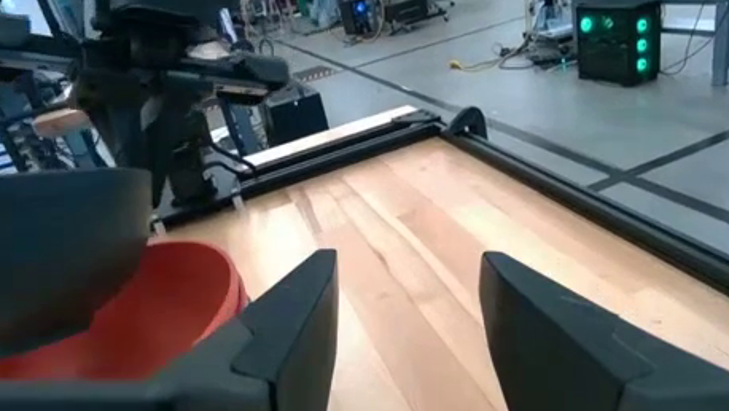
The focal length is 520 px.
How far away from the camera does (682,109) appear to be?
2.808 metres

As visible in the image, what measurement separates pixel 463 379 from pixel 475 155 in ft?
1.278

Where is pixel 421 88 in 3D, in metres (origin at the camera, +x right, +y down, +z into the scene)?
(0.454, -0.945, 4.073)

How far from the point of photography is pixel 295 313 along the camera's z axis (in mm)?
74

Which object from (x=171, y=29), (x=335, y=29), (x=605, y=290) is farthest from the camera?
(x=335, y=29)

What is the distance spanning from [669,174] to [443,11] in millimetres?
3831

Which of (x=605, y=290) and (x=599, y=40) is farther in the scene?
(x=599, y=40)

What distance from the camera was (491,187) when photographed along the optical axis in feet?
1.969

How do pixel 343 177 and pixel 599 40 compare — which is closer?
pixel 343 177

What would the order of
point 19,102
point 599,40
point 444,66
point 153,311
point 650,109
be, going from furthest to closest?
point 444,66 > point 599,40 > point 650,109 > point 19,102 > point 153,311

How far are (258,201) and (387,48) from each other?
14.682 feet

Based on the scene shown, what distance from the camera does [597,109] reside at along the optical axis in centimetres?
309.1

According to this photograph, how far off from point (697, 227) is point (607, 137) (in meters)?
0.957

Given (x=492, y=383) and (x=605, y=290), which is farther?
(x=605, y=290)

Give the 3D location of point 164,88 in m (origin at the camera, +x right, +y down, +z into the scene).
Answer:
(-0.118, -0.070, 0.299)

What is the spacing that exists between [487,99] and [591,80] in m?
0.728

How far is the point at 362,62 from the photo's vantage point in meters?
4.666

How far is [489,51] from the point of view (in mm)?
4394

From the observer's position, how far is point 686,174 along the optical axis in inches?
86.81

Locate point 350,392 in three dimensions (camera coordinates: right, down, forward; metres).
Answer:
(-0.010, 0.135, 0.373)

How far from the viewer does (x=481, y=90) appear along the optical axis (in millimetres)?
3893

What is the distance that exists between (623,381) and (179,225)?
70.6 centimetres

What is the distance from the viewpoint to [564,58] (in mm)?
4036
